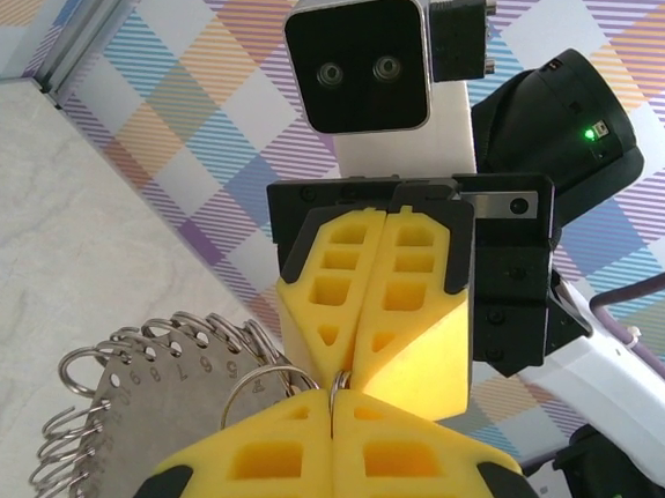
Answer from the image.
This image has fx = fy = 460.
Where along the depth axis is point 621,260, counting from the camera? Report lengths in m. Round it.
0.64
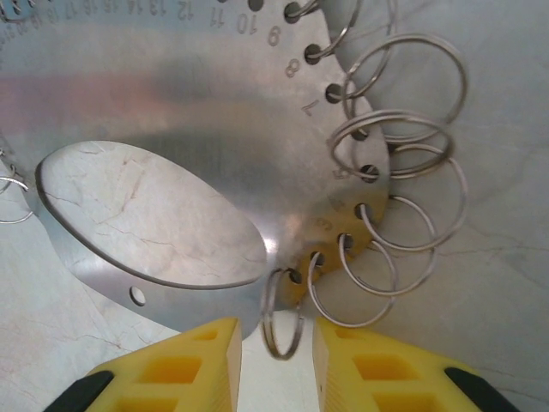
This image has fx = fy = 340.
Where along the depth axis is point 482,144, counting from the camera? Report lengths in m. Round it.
0.07
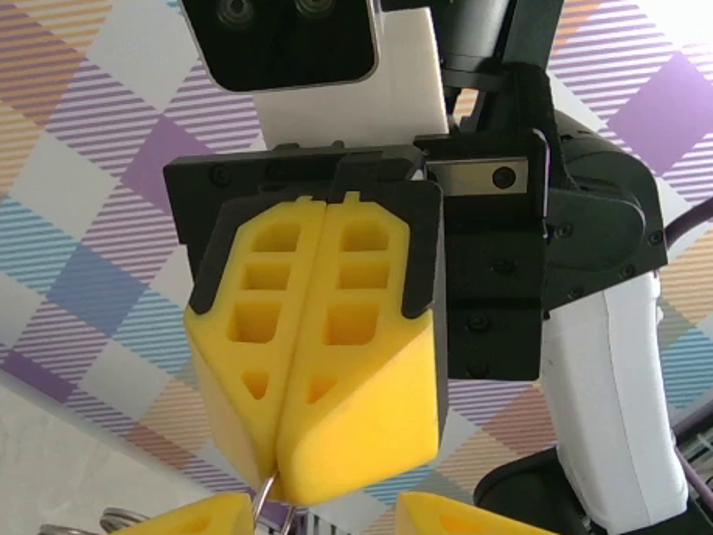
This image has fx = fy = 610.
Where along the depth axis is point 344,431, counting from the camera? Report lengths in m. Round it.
0.10
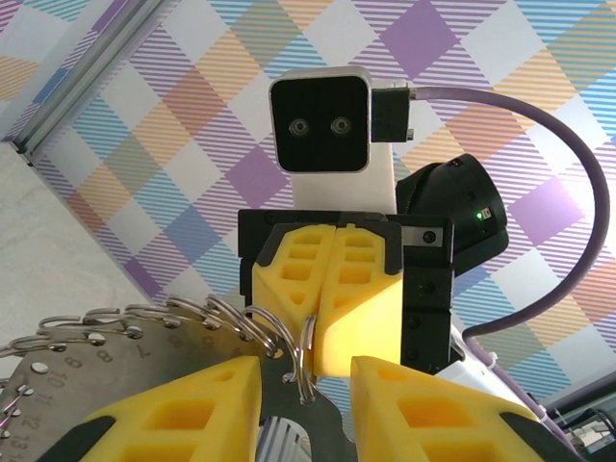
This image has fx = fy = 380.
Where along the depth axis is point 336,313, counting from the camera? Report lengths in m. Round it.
0.10
